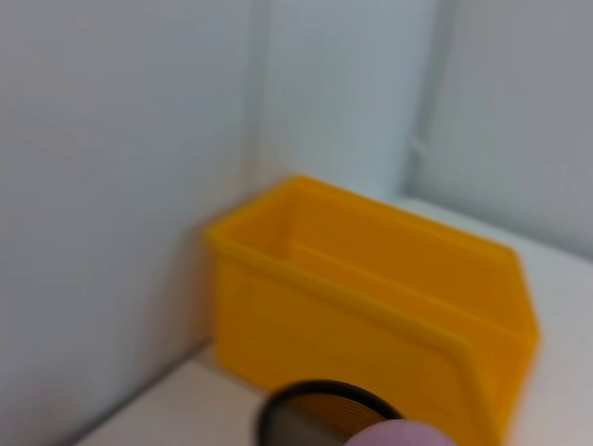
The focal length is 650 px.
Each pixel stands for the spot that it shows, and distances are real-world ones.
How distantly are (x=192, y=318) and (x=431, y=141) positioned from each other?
43.3 cm

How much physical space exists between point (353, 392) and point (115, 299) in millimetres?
165

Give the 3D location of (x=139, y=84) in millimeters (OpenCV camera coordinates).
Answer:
(-86, -76, 354)

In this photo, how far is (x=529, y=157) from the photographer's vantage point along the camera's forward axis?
76.1 cm

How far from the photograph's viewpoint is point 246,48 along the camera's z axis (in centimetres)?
42.7

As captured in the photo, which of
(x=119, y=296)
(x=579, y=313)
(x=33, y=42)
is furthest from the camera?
(x=579, y=313)

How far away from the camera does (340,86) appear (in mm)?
572

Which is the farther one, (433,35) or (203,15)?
(433,35)

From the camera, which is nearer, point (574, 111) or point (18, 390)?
point (18, 390)

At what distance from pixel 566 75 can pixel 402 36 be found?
191mm

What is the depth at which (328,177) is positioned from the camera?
62.2cm

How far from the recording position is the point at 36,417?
0.39 metres

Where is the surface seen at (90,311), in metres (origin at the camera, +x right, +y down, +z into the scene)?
(-0.127, 0.054, 0.397)

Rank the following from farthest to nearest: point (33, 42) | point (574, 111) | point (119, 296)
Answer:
point (574, 111) → point (119, 296) → point (33, 42)

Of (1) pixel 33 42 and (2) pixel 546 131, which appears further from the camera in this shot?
(2) pixel 546 131

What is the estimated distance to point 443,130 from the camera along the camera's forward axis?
797mm

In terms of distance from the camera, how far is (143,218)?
0.40 m

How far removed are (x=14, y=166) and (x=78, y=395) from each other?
0.18 meters

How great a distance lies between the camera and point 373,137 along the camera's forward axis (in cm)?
68.7

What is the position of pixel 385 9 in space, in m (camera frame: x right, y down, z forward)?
(0.081, -0.196, 0.597)

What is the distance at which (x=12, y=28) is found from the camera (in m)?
0.28

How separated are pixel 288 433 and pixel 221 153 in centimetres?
19.3

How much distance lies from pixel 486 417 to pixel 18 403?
271 mm
